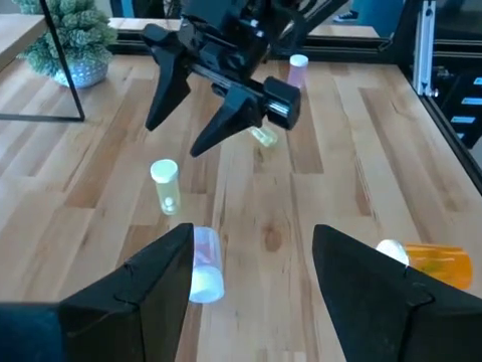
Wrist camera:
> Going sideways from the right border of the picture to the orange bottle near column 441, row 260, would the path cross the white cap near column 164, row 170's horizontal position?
No.
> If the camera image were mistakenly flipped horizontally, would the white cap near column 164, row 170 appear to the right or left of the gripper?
Right.
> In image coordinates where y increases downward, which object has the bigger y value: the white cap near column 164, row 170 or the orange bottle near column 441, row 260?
The orange bottle.
